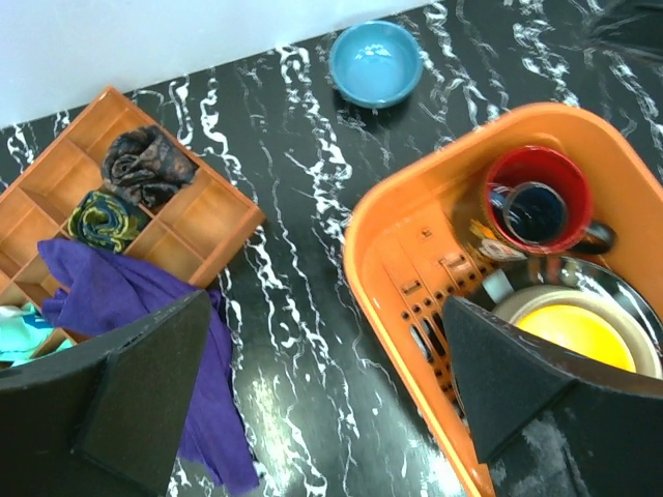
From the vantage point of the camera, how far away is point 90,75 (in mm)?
516

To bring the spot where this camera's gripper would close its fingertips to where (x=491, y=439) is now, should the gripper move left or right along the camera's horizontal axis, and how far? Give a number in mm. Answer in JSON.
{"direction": "right", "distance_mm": 44}

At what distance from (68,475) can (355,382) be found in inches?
17.40

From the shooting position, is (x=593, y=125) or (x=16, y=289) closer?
(x=593, y=125)

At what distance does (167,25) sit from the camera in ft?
1.571

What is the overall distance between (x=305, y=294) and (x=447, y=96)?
0.330 meters

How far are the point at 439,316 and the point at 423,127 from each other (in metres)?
0.251

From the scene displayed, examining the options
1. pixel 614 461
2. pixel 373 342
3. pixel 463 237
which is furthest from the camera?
pixel 373 342

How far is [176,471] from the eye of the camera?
480mm

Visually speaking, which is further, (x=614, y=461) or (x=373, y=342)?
(x=373, y=342)

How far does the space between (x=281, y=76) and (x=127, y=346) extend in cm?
54.2

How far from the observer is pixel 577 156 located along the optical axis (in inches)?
15.69

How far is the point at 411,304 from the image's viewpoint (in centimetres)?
48.6

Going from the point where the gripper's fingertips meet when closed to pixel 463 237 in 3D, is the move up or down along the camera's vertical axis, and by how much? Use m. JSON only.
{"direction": "up", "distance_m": 0.036}

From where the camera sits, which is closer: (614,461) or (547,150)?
(614,461)

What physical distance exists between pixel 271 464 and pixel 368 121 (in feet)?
1.483

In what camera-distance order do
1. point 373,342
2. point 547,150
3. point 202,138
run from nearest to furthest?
1. point 547,150
2. point 373,342
3. point 202,138

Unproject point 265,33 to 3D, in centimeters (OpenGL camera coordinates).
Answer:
(-9.0, 29.4, -53.8)

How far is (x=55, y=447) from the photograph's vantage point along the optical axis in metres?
0.066

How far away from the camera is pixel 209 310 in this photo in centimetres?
15.3

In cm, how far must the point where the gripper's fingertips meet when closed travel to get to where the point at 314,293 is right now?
36.3

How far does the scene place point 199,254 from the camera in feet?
1.663

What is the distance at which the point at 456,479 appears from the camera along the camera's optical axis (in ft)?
1.541

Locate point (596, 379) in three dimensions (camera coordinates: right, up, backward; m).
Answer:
(0.048, -0.023, -0.073)

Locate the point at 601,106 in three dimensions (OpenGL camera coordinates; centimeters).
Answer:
(36.3, 19.8, -54.1)

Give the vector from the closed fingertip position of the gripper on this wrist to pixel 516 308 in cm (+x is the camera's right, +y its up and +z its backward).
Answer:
(18.3, -3.6, -24.7)

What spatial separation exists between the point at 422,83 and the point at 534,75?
0.155 metres
